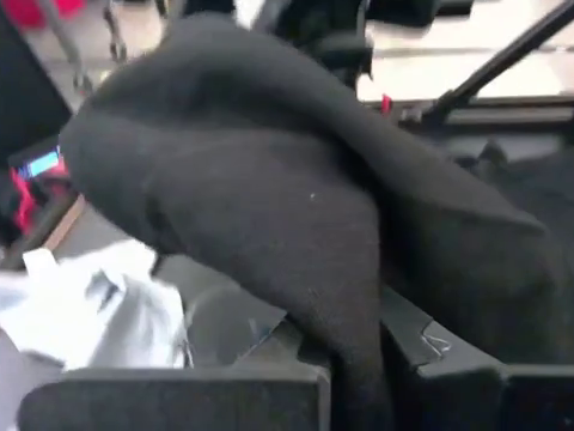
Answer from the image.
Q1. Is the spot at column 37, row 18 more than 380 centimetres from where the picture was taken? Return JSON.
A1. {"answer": false}

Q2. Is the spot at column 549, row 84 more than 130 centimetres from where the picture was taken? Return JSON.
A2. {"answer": false}

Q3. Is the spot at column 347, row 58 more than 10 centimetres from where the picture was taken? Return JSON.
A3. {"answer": true}

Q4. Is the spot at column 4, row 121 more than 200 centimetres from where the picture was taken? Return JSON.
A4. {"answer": false}

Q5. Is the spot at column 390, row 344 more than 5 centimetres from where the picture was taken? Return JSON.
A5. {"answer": true}

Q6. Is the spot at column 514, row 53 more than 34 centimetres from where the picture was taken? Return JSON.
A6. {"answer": true}

